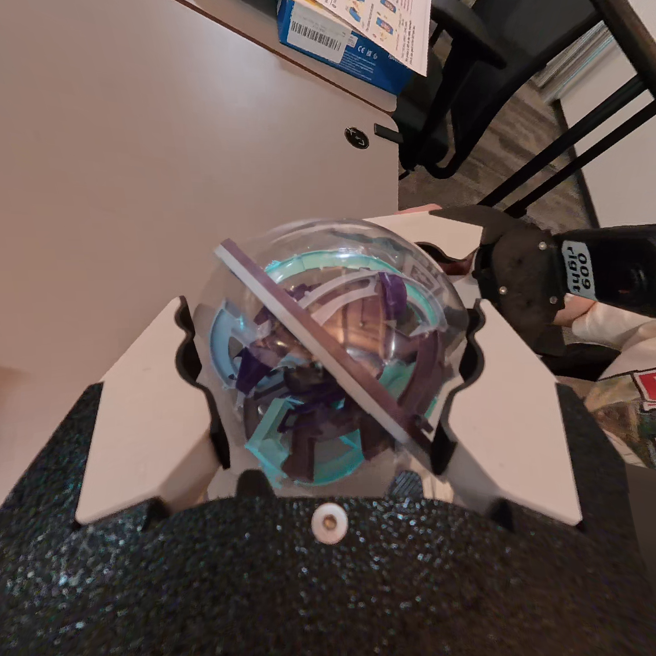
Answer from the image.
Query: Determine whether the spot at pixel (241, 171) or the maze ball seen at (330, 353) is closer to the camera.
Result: Of the spot at pixel (241, 171) and the maze ball seen at (330, 353), the lower depth value goes to the maze ball seen at (330, 353).
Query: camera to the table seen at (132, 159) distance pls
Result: The table seen at (132, 159) has a depth from the camera of 0.251 m.
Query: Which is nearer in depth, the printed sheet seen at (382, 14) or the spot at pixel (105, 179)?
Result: Measured from the camera, the closer of the printed sheet seen at (382, 14) and the spot at pixel (105, 179) is the spot at pixel (105, 179).
